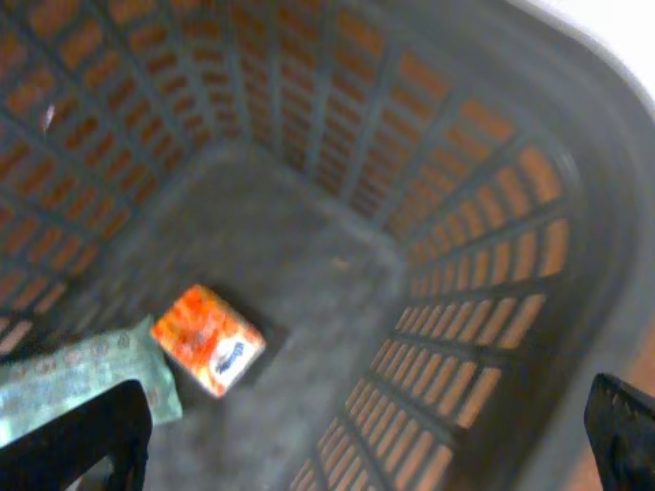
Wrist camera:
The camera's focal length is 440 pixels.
Need depth of the spot at (164, 236) from the camera. -> Close to 38.6 centimetres.
Checking: how far is the spot at (441, 383) from the spot at (486, 313)? -> Approximately 4.1 centimetres.
Compute the depth of the spot at (486, 313) in camera coordinates. -> Depth: 21.2 centimetres.
Could you figure out which of the spot at (441, 383) and the spot at (336, 311) is farther away? -> It would be the spot at (336, 311).
what is distance between the spot at (164, 236) and the spot at (115, 156) -> I'd say 8.7 centimetres.
